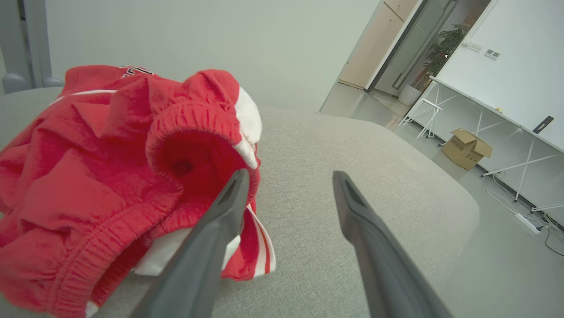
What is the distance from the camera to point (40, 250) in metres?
0.10

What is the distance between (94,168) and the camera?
0.13m

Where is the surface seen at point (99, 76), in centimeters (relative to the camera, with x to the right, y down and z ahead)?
(-17.5, -8.0, 20.3)

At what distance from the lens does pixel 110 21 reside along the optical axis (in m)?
0.47

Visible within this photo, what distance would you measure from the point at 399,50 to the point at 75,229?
463.5cm

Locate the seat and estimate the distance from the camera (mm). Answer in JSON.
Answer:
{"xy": [330, 145], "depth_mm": 485}

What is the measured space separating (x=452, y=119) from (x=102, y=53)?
3798 mm

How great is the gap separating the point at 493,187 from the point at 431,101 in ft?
4.68

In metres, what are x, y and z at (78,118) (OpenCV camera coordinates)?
(-0.132, -0.027, 0.137)

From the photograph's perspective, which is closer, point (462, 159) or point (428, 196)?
point (428, 196)

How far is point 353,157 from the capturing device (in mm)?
488

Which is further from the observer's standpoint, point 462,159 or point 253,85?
point 462,159

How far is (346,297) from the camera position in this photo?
0.741 ft

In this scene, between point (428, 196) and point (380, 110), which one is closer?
point (428, 196)

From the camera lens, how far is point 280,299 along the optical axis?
0.639ft

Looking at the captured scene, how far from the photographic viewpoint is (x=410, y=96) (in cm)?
441.8

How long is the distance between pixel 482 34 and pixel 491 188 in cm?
197.8

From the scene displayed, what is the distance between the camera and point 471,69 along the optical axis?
277.2 cm
